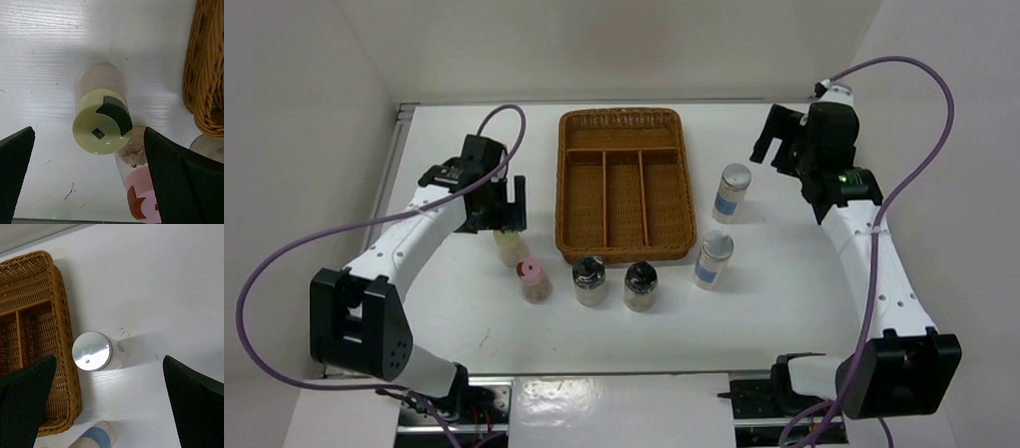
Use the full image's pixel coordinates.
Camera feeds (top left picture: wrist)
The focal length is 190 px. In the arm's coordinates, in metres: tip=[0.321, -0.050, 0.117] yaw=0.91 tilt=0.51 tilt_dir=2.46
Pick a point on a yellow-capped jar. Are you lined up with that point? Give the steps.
Yellow-capped jar: pixel (101, 130)
Spot straight below the gripper: (87, 129)
Offset right in the picture ≈ 0.011 m
Offset up in the picture ≈ -0.001 m
Picture right, in the arm's axes = (cos(yaw), sin(yaw)) = (cos(0.91), sin(0.91)) = (0.614, 0.790)
Picture up, in the arm's axes = (-sin(yaw), cos(yaw)) = (-0.790, 0.614)
Move = offset right * picture right + offset up * picture up = 0.011 * (0.614, 0.790) + (-0.001) * (-0.790, 0.614) = (0.008, 0.008) m
New position = tip + move = (0.321, -0.050) + (0.008, 0.008) = (0.329, -0.042) m
Length of the move = sqrt(0.008^2 + 0.008^2) = 0.011 m
Lined up (within 0.02 m)? 0.011 < 0.02, so yes
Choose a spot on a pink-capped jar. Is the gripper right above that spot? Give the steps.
Pink-capped jar: pixel (141, 196)
Spot straight below the gripper: (87, 129)
Offset right in the picture ≈ 0.049 m
Offset up in the picture ≈ -0.071 m
Picture right, in the arm's axes = (cos(yaw), sin(yaw)) = (cos(0.91), sin(0.91)) = (0.614, 0.790)
Picture up, in the arm's axes = (-sin(yaw), cos(yaw)) = (-0.790, 0.614)
Move = offset right * picture right + offset up * picture up = 0.049 * (0.614, 0.790) + (-0.071) * (-0.790, 0.614) = (0.086, -0.005) m
New position = tip + move = (0.321, -0.050) + (0.086, -0.005) = (0.407, -0.055) m
Length of the move = sqrt(0.086^2 + (-0.005)^2) = 0.086 m
Lined up (within 0.02 m)? 0.086 >= 0.02, so no
